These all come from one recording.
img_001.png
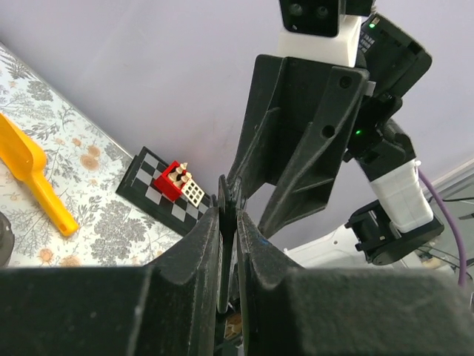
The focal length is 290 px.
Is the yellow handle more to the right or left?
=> left
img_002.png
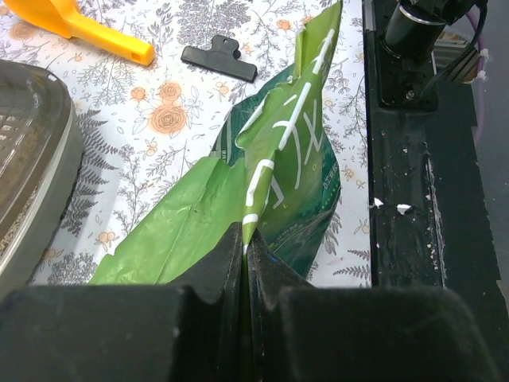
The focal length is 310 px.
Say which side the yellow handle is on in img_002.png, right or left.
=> left
